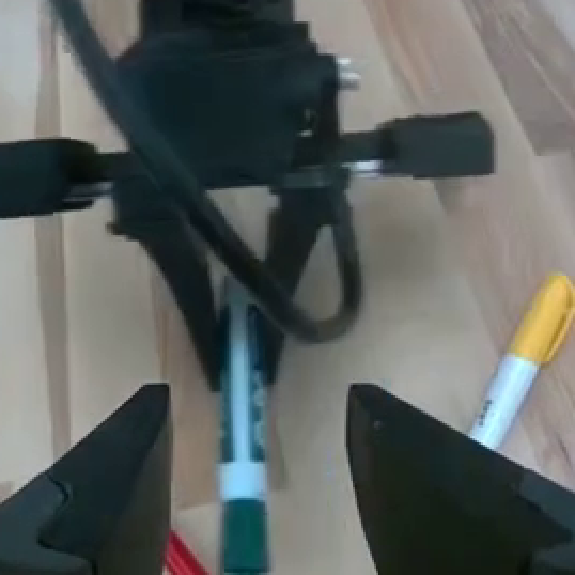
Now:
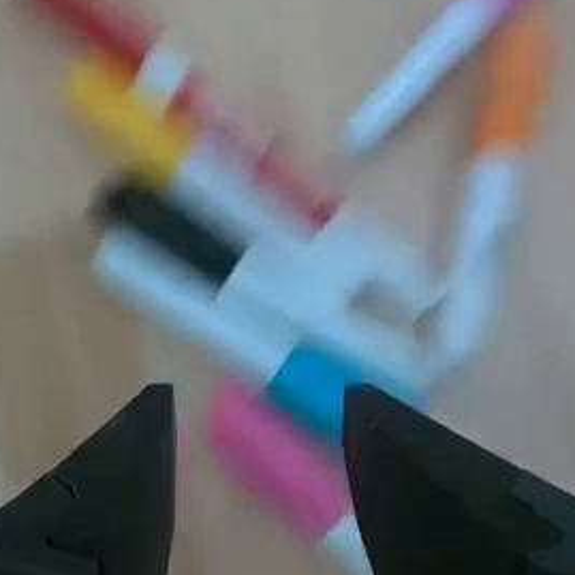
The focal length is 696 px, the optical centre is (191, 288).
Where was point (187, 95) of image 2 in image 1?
out of view
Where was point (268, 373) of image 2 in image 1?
out of view
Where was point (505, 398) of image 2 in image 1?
out of view
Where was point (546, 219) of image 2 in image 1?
out of view
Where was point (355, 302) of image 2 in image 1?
out of view
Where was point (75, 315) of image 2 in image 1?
out of view
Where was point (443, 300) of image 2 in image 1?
out of view
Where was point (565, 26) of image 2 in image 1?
out of view
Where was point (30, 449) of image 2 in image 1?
out of view
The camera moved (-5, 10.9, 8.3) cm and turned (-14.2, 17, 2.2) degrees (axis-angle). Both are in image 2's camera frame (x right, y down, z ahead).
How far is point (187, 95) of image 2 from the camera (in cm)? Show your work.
In image 1: out of view, so can't triangulate
Depth by eye ≈ 17.2 cm
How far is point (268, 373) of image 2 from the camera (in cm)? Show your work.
In image 1: out of view, so can't triangulate
Depth by eye ≈ 15.6 cm
